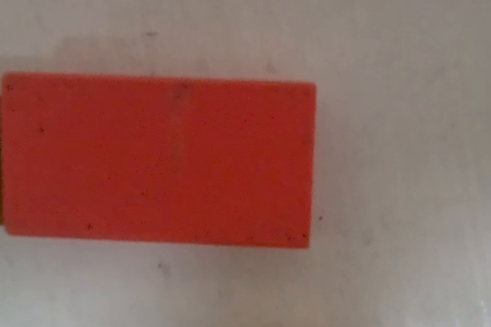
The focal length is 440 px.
Input: What's the biggest dimension of the red block at (131,157)? Use a full sentence.
Output: Taking its longest dimension, the red block at (131,157) measures about 2.5 inches.
